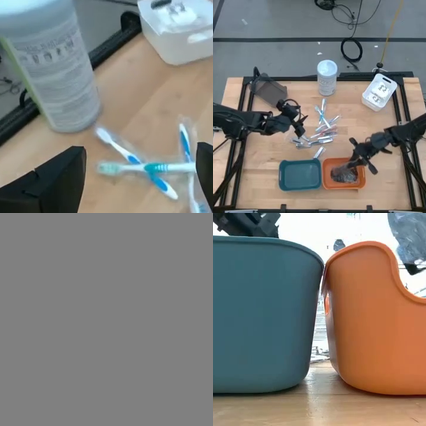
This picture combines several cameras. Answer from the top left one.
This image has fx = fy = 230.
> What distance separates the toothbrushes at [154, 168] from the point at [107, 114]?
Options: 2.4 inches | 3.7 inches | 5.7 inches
5.7 inches
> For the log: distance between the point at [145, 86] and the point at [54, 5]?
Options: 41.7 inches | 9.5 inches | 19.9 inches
9.5 inches
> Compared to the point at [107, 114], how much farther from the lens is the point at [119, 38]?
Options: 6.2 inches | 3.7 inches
6.2 inches
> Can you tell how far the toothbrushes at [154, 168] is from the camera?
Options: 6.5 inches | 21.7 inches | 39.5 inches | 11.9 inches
11.9 inches
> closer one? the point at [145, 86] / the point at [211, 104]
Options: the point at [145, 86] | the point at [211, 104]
the point at [211, 104]
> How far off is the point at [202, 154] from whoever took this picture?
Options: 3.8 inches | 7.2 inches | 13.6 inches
3.8 inches
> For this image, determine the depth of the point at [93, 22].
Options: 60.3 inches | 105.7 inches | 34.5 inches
105.7 inches
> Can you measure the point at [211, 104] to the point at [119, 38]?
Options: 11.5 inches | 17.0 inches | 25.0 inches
11.5 inches
